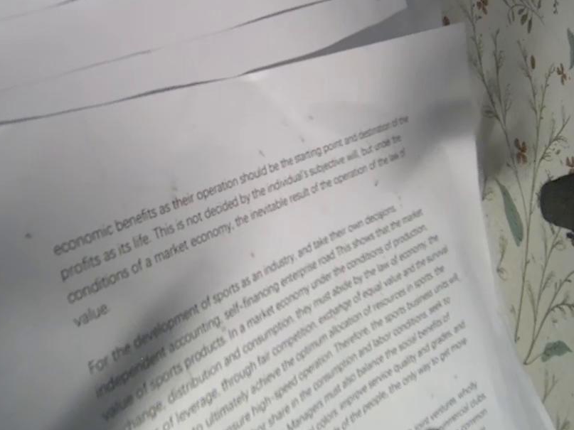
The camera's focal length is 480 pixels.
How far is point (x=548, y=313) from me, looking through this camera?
I'd estimate 28.9 centimeters.
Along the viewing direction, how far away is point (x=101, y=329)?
11.3 centimeters from the camera.
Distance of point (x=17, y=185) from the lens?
The depth is 10.1 centimeters.
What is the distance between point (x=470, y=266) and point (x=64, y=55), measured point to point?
It comes to 19.2 centimeters.
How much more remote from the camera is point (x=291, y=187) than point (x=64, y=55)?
I'd say 5.2 centimeters.
